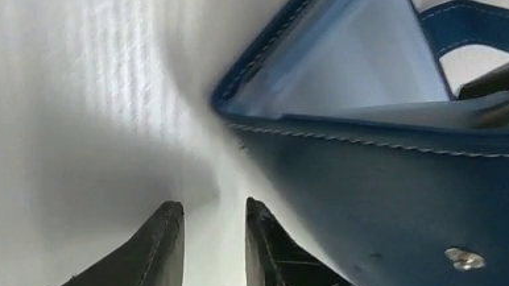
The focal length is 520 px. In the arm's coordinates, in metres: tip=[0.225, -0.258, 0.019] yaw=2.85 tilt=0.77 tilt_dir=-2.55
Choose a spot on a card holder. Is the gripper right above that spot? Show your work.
Card holder: at (437, 212)
Going straight down, the gripper lands at: (197, 203)
Gap right in the image ≈ 0.022 m
Gap up in the image ≈ 0.016 m
Image right, in the arm's axes = (cos(yaw), sin(yaw)) = (cos(2.85), sin(2.85)) = (-0.958, 0.287)
Image up, in the arm's axes = (-sin(yaw), cos(yaw)) = (-0.287, -0.958)
Move = gap right * image right + gap up * image up = 0.022 * (-0.958, 0.287) + 0.016 * (-0.287, -0.958) = (-0.026, -0.009) m
Goal = tip + move = (0.225, -0.258) + (-0.026, -0.009) = (0.199, -0.267) m
Distance to move = sqrt((-0.026)^2 + (-0.009)^2) = 0.028 m
Lined up (within 0.02 m)? 0.028 >= 0.02, so no
